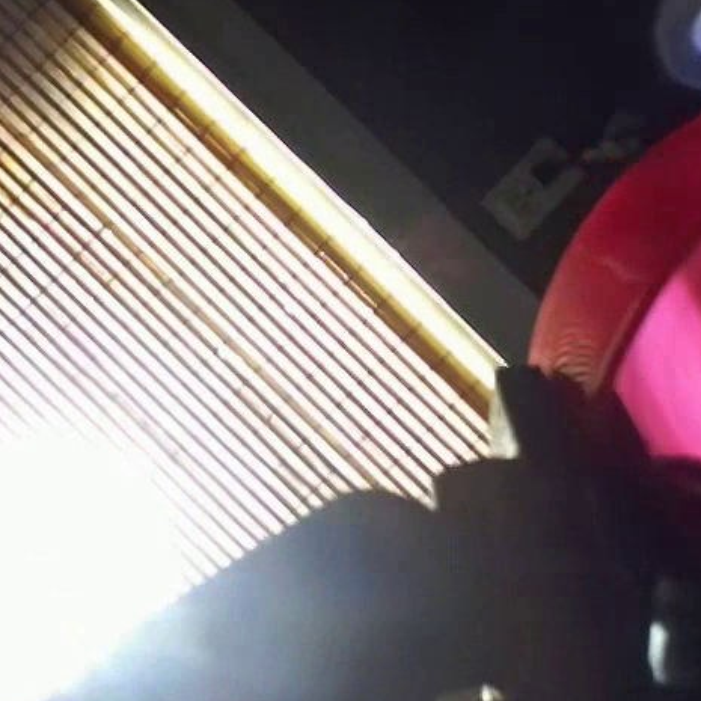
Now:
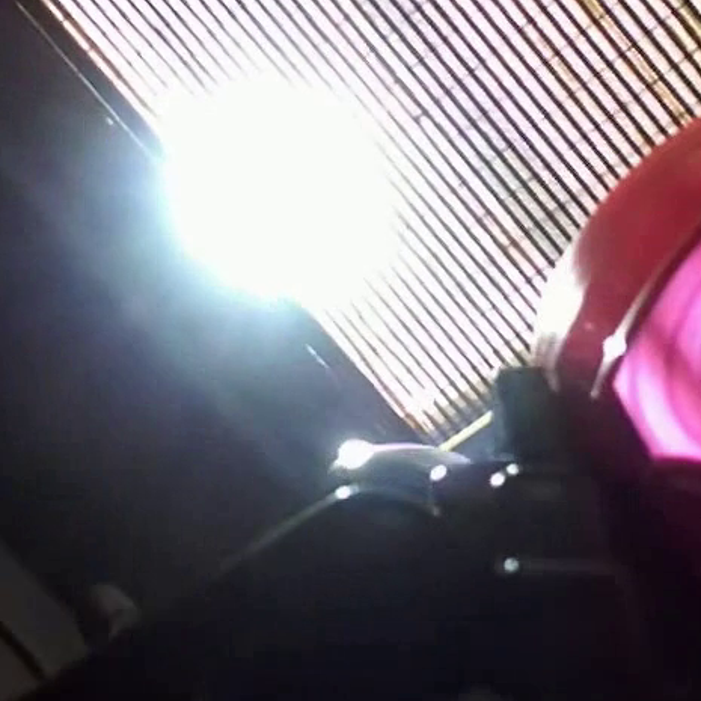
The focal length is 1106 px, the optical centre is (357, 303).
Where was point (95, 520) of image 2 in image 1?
out of view
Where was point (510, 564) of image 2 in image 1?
on the gripper
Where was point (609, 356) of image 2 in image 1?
moved
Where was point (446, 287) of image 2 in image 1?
out of view
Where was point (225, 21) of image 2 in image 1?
out of view
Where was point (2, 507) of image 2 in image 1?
out of view
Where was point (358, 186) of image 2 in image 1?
out of view
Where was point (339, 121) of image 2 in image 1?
out of view
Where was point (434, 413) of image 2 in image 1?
out of view
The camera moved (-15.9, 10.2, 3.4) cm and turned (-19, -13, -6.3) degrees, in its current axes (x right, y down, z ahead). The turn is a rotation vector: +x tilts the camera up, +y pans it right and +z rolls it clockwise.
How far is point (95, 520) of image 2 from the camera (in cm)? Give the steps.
Same point in image 1: out of view, so can't triangulate
Estimated depth ≈ 168.7 cm
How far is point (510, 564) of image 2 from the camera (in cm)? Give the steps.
Same point in image 1: it moves with the camera, so can't triangulate
Estimated depth ≈ 10.7 cm
